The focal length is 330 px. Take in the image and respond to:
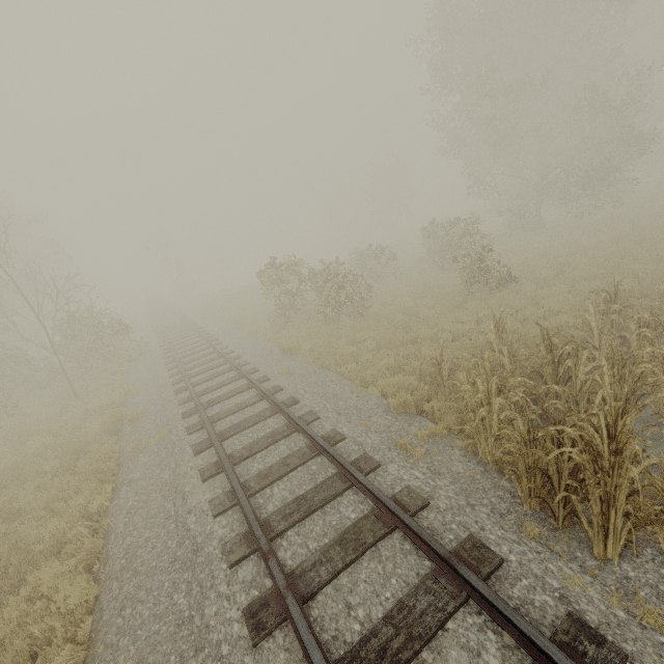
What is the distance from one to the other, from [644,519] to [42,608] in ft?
26.7

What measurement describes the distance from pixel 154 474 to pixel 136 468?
747mm

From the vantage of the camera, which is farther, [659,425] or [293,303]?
[293,303]

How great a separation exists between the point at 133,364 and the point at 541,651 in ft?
58.0

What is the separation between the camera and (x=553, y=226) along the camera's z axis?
24203 mm

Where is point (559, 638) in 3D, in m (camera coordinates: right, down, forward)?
(1.91, 2.57, 2.78)

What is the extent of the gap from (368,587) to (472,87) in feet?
83.8

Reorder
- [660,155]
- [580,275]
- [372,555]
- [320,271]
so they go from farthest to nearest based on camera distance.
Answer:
[660,155]
[320,271]
[580,275]
[372,555]

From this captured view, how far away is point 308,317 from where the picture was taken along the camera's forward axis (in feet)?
53.3

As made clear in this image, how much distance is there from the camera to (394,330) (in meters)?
11.9

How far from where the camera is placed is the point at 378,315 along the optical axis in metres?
13.4

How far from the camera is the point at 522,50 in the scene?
23234mm

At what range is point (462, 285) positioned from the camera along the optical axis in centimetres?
1414

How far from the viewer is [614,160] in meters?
19.3

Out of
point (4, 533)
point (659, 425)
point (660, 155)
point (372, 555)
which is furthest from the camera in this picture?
point (660, 155)

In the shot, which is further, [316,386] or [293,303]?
[293,303]

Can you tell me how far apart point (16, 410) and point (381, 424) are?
15736mm

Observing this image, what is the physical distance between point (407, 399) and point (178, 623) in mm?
4854

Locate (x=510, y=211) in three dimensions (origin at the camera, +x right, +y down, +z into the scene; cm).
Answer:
(1255, -848, 2328)

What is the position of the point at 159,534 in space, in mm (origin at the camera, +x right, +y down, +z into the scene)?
(-2746, 3224, 5277)

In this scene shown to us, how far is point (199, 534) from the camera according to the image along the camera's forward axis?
4.90m

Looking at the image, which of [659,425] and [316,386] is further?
[316,386]
